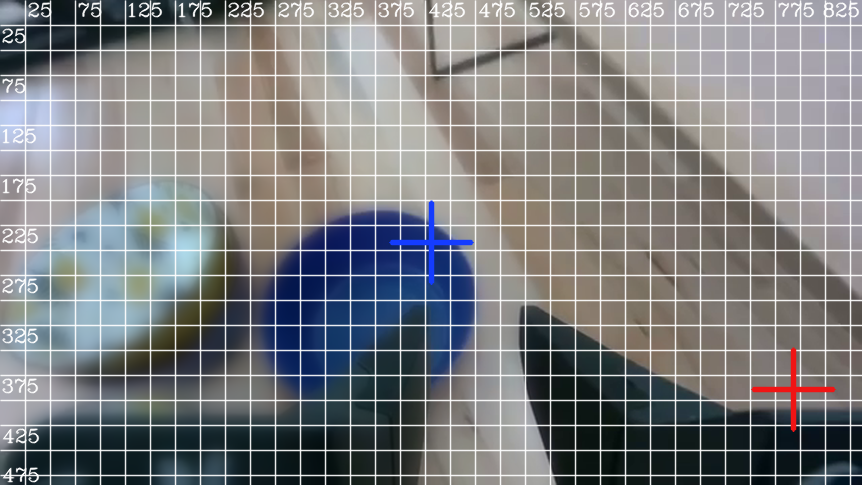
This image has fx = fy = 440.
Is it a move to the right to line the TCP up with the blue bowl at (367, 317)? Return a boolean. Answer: false
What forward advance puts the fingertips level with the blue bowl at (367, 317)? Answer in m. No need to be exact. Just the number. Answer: 0.15
